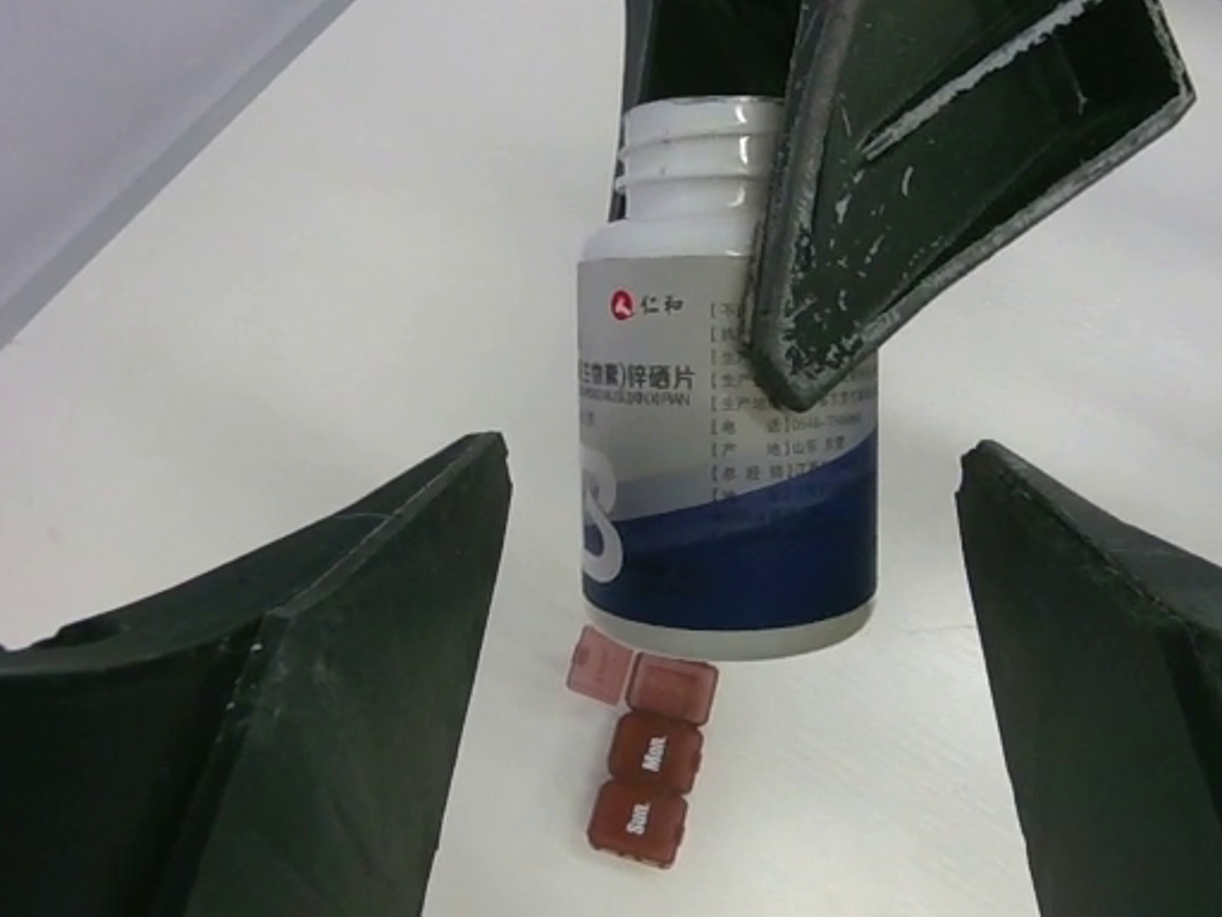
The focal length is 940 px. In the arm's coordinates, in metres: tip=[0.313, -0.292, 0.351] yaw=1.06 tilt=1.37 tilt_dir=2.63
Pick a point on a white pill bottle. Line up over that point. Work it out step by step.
White pill bottle: pixel (688, 536)
Going straight down, the gripper lands at: (726, 465)
Error right in the image ≈ -0.005 m
Error up in the image ≈ -0.014 m
Image right, in the arm's axes = (cos(yaw), sin(yaw)) = (cos(1.06), sin(1.06)) = (0.489, 0.872)
Image up, in the arm's axes = (-sin(yaw), cos(yaw)) = (-0.872, 0.489)
Move = error right * image right + error up * image up = -0.005 * (0.489, 0.872) + (-0.014) * (-0.872, 0.489) = (0.010, -0.011) m
New position = tip + move = (0.313, -0.292) + (0.010, -0.011) = (0.323, -0.303) m
Distance to move = sqrt(0.010^2 + (-0.011)^2) = 0.015 m
Already lined up (within 0.02 m)? 0.015 < 0.02, so yes
